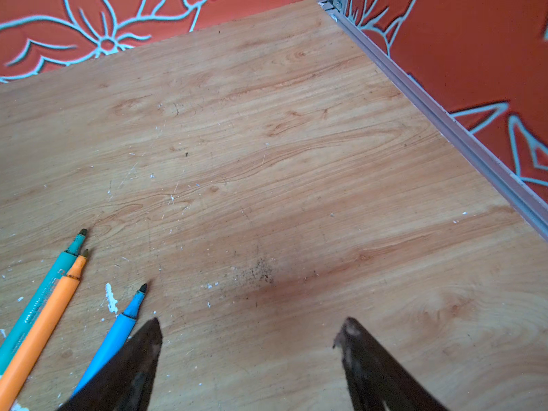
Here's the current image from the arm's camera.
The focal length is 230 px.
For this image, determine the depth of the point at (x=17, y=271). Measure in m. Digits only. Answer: 0.208
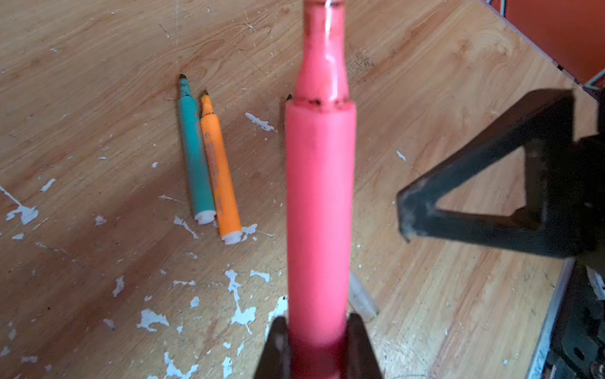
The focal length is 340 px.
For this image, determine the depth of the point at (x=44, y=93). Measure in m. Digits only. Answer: 0.260
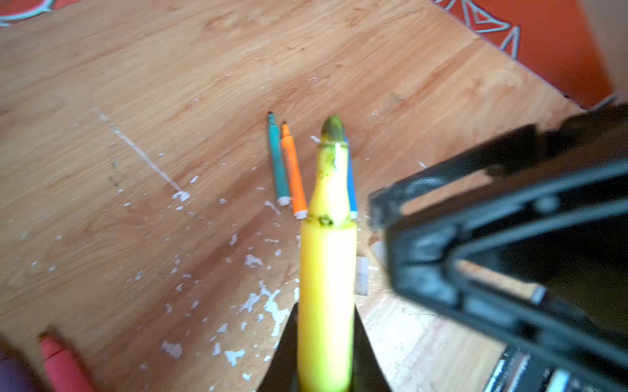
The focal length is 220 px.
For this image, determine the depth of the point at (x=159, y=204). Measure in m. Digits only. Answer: 0.245
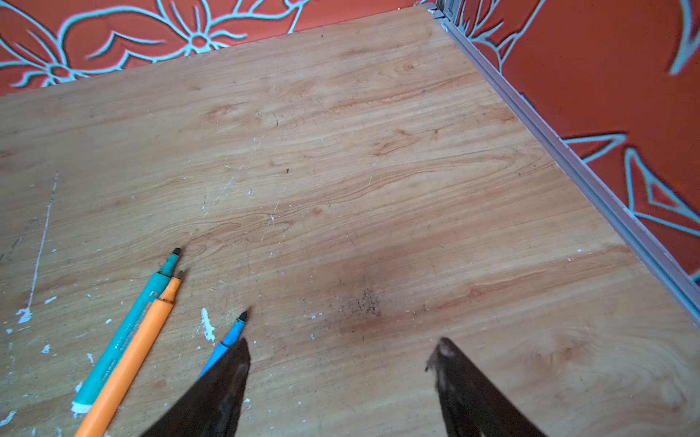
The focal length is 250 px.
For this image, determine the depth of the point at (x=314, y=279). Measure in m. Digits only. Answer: 0.221
